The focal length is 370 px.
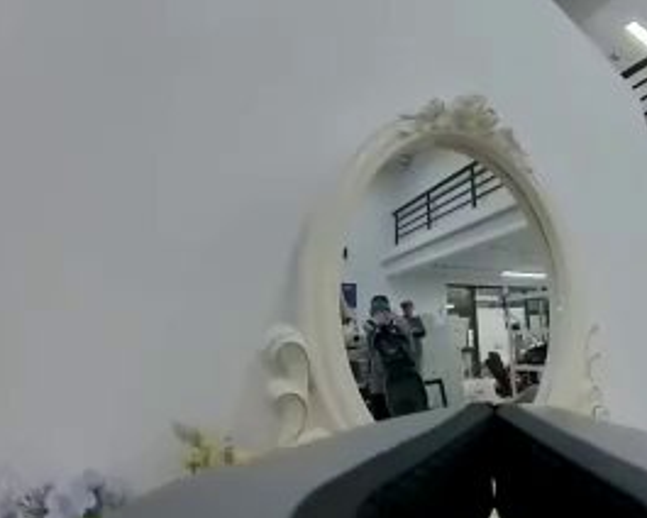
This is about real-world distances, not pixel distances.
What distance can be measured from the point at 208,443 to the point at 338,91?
562 millimetres

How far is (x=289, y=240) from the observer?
0.568 metres

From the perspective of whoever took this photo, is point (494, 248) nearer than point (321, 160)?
No

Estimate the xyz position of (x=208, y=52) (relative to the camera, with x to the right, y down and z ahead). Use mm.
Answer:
(-210, -328, 603)

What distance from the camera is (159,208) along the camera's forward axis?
1.783ft

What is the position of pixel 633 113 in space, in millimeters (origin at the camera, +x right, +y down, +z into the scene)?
(1102, -560, 967)

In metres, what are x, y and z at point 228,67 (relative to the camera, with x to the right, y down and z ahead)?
(-0.173, -0.304, 0.604)

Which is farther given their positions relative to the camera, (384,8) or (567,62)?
(567,62)

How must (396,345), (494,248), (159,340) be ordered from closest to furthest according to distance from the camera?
(159,340) → (396,345) → (494,248)

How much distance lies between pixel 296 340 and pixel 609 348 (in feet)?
2.282

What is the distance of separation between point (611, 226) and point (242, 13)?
0.988 m

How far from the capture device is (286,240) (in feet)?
1.861

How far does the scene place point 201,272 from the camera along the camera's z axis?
537 millimetres

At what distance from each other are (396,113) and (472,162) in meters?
0.189

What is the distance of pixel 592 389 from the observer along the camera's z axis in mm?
618

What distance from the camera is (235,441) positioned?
485mm

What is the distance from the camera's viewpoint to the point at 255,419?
50.4cm

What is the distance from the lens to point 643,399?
0.665 metres

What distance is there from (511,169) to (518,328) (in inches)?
13.26

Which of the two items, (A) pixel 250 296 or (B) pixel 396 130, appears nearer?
(A) pixel 250 296

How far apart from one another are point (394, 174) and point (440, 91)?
23.4cm

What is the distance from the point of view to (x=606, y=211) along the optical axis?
2.532ft

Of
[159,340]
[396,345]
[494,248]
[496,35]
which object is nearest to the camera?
[159,340]
